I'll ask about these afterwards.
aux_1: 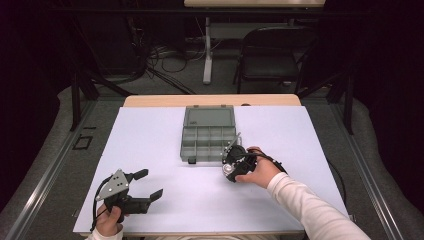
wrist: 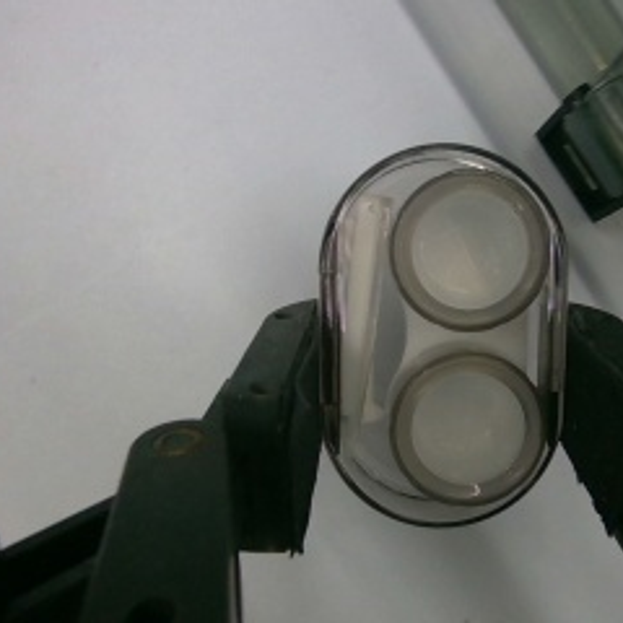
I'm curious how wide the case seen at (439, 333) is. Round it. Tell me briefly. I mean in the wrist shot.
roughly 4 cm
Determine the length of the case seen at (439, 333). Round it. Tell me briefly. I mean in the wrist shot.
Roughly 6 cm at its longest.
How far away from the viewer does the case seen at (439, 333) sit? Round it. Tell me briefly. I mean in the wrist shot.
Close to 8 cm.
